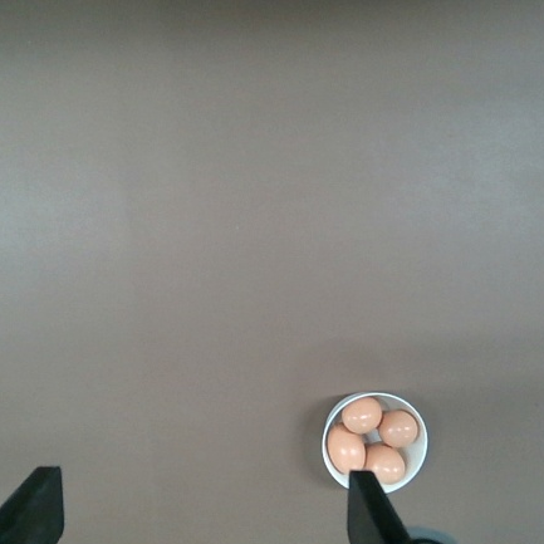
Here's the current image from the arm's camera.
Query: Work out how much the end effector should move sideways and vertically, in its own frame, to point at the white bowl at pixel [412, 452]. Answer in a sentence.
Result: Go 20.7 cm to the right and 15.2 cm down.
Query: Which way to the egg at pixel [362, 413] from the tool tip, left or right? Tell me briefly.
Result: Right, I think.
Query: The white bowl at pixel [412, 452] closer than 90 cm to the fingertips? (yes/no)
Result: Yes.
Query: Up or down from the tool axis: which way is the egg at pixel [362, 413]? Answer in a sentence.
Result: To aim directly at the egg at pixel [362, 413], the end effector must shift, in its own frame, down.
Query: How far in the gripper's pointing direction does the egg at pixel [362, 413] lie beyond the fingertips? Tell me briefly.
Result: 36.0 cm ahead.
